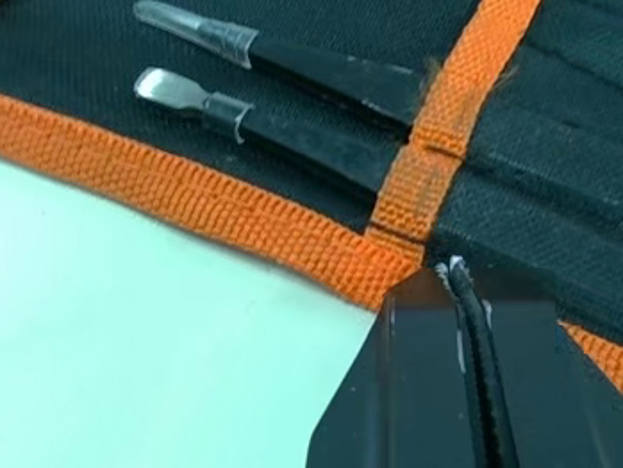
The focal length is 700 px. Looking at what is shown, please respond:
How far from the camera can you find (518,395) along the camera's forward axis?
2.52 inches

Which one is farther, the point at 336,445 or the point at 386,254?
the point at 386,254

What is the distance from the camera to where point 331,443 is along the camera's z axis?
0.066 m

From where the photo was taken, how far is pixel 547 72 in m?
0.125

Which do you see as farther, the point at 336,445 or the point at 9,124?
the point at 9,124

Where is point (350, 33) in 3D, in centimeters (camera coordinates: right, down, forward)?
(0.7, -3.5, 12.3)

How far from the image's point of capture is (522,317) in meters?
0.073

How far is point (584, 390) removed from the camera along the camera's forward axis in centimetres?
6.6

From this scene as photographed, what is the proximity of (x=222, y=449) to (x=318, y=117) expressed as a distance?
0.055m

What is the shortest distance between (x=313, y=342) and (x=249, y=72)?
0.154 ft

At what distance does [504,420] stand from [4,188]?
0.308 ft

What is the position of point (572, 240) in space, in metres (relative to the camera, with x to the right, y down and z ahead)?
(0.040, 0.001, 0.104)

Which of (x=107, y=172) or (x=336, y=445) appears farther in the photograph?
(x=107, y=172)

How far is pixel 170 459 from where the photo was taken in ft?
0.317

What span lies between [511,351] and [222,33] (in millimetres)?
76

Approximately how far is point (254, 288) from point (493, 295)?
0.044 metres

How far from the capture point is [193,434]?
0.099 m

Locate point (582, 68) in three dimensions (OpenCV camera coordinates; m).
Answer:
(0.050, -0.030, 0.125)

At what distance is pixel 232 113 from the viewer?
0.114 m

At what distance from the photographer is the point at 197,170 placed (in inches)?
4.36
